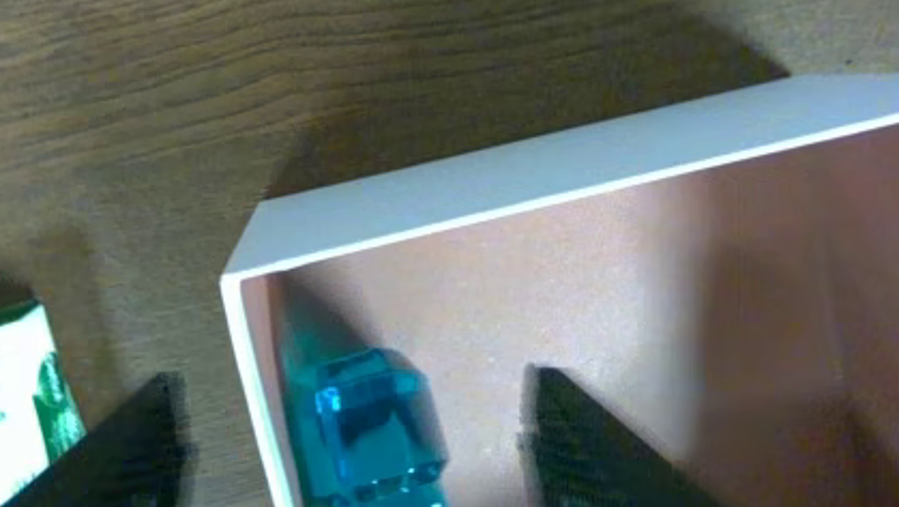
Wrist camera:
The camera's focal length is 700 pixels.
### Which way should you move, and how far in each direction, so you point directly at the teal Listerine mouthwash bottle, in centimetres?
Right by 0.3 cm; down by 6.9 cm.

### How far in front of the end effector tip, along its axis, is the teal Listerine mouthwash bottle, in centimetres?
About 4.7 cm.

